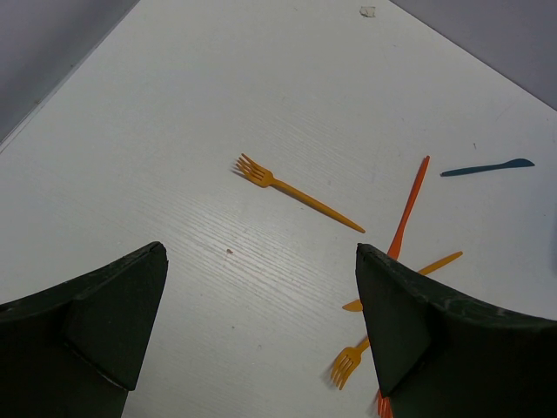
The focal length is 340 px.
viewer distance to pixel (272, 223)	39.5 centimeters
nearer of pixel (444, 165) and pixel (16, 215)	Pixel (16, 215)
closer to viewer pixel (528, 68) vs pixel (111, 81)	Pixel (111, 81)
pixel (240, 258) distance from viewpoint	37.5 centimeters
pixel (175, 60) range from camera	42.1 centimeters
d(pixel (528, 68), pixel (272, 223))	51.3 centimeters
